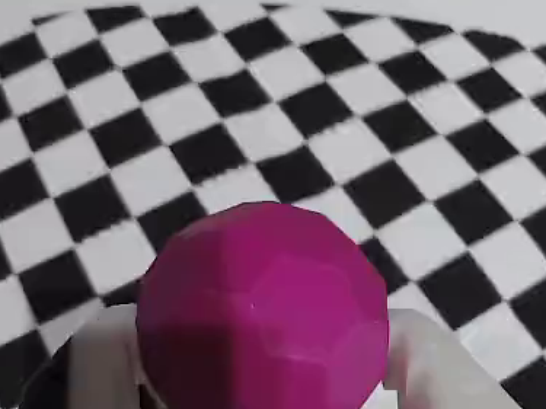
Out of the spot at (x=390, y=405) and the spot at (x=70, y=380), the one further from the camera is the spot at (x=390, y=405).
From the viewpoint of this photo, the spot at (x=34, y=304) is 221 mm away.
The spot at (x=223, y=3) is at a depth of 299 mm.
